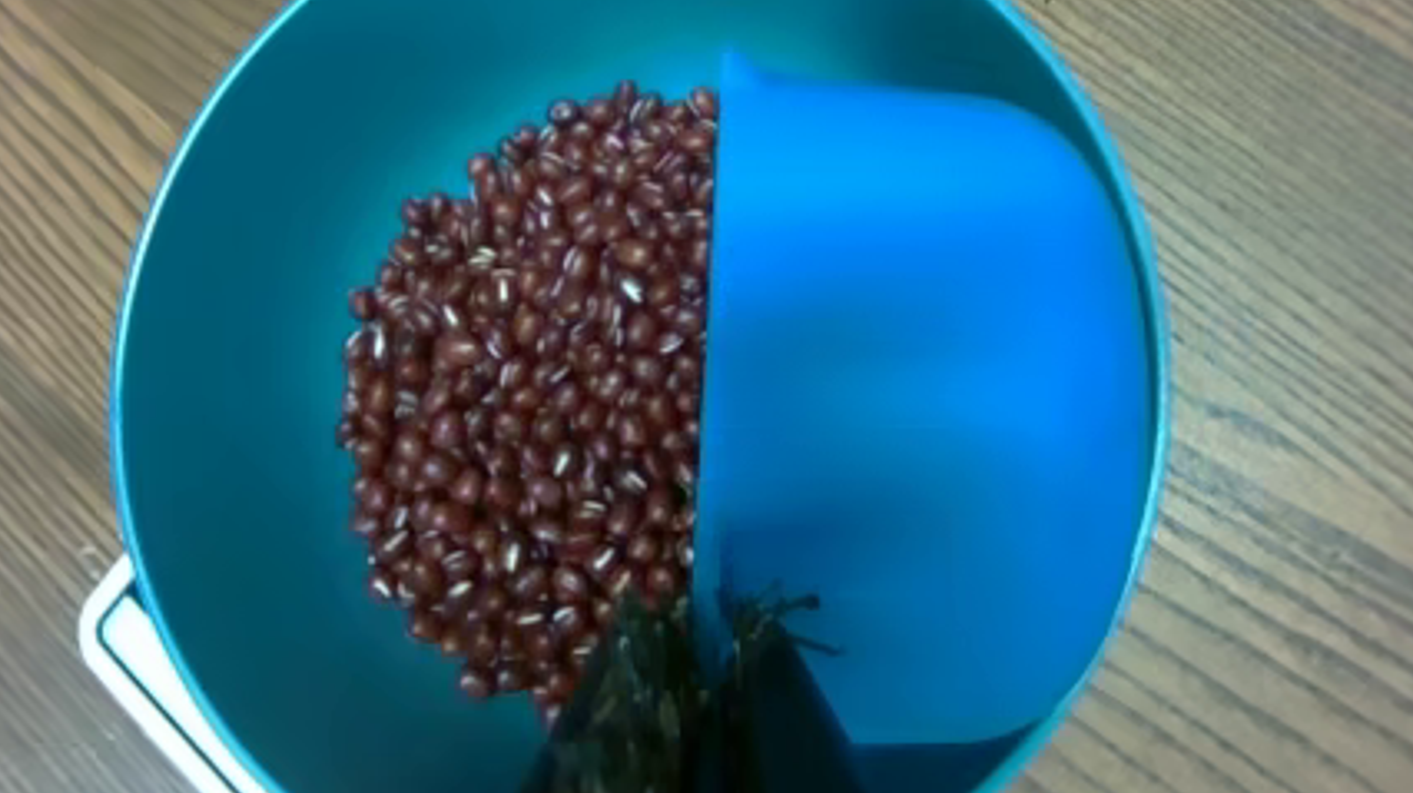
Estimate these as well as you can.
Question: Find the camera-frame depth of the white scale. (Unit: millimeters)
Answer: Its depth is about 257 millimetres.

